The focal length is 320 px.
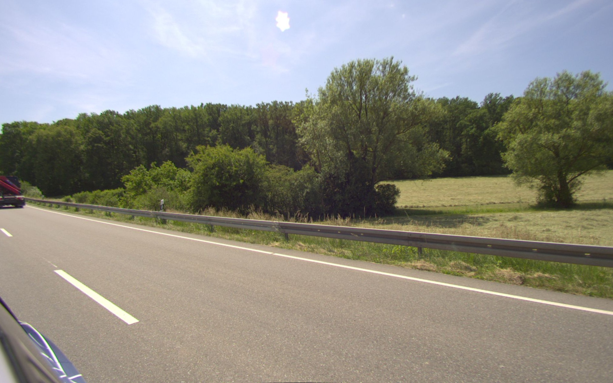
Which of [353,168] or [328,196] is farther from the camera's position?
[328,196]

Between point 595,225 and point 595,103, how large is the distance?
13570mm

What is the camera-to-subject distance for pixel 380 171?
2951cm

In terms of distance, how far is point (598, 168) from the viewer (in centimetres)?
3120

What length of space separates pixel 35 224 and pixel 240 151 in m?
15.0

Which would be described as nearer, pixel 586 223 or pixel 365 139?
pixel 586 223

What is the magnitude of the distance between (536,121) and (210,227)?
32.2m

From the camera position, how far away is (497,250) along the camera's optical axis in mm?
5577

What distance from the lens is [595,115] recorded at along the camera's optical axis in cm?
2599

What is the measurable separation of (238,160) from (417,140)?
15070 millimetres

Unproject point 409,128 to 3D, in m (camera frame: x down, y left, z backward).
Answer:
(-5.03, -9.06, -26.71)

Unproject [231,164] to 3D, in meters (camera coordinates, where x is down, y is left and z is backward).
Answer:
(-2.05, 5.62, -25.48)

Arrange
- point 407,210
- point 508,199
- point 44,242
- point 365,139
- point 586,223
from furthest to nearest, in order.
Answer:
point 508,199 → point 407,210 → point 365,139 → point 586,223 → point 44,242

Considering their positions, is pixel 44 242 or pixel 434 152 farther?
pixel 434 152

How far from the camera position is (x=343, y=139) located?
2922 cm

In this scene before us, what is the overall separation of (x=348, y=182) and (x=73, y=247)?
2380 cm

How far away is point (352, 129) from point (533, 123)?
17187 millimetres

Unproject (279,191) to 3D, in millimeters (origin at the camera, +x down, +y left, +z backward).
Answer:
(44, 2030, -28699)

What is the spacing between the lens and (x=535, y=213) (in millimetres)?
26106

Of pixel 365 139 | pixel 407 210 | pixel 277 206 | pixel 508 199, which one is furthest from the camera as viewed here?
pixel 508 199

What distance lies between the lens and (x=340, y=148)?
99.3 ft

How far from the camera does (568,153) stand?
30714mm

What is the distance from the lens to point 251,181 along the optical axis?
86.6 ft
